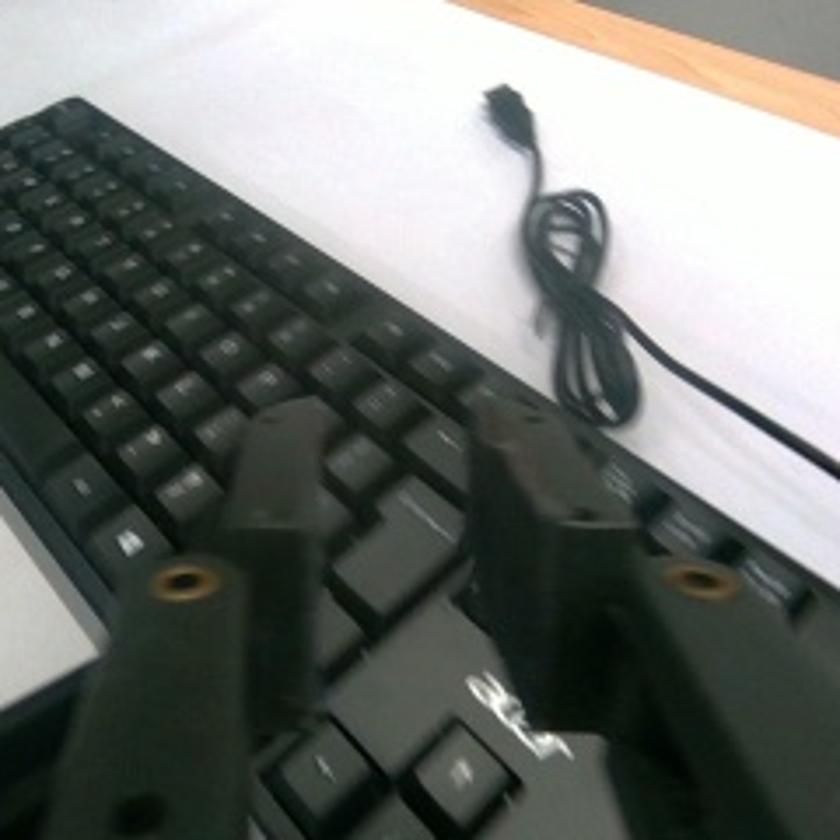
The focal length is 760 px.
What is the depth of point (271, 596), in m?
0.079
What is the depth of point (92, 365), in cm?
22.8
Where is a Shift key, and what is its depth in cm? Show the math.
Location: (404, 554)
Opposite edges: (343, 605), (446, 501)
Span in pixels = √((446 − 343)² + (605 − 501)²) = 146 px
True span ≈ 3.6 cm
Depth = focal length × true span ÷ span in pixels = 760 × 3.6 ÷ 146 = 18.7 cm
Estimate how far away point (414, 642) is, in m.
0.169
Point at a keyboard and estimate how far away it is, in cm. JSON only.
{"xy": [103, 306], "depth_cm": 24.6}
